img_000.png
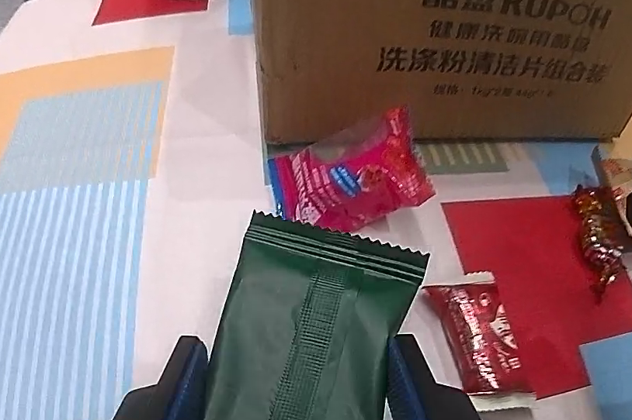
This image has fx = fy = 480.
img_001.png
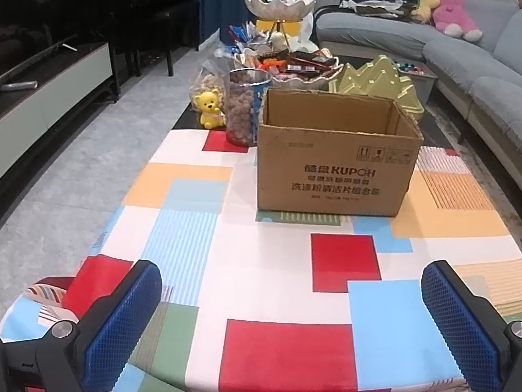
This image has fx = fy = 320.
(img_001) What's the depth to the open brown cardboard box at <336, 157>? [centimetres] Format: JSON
{"result_cm": 43.5}
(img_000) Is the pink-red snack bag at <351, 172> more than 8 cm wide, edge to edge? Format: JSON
{"result": false}
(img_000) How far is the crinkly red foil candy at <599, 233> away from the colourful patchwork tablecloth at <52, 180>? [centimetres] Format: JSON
{"result_cm": 28.6}
